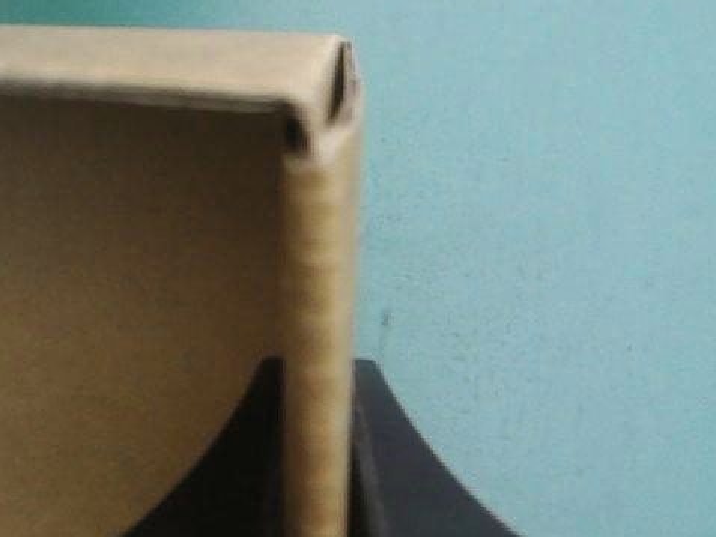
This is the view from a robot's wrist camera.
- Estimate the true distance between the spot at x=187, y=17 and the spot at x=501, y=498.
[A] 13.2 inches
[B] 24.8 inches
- [A] 13.2 inches
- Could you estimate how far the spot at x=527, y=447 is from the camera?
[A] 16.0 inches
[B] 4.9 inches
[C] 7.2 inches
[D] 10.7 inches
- [A] 16.0 inches
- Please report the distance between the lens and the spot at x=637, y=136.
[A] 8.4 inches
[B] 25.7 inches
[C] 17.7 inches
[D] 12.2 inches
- [C] 17.7 inches
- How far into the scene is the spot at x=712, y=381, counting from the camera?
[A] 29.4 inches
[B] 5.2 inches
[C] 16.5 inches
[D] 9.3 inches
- [C] 16.5 inches
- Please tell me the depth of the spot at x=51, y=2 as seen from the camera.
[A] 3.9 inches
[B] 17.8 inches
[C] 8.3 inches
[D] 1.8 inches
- [B] 17.8 inches
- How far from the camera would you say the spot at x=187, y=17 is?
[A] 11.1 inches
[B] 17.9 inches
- [B] 17.9 inches
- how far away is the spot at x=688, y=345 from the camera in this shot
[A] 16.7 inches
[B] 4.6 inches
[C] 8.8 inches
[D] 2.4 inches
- [A] 16.7 inches
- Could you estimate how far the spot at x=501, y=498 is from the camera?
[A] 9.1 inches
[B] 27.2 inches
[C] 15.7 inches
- [C] 15.7 inches
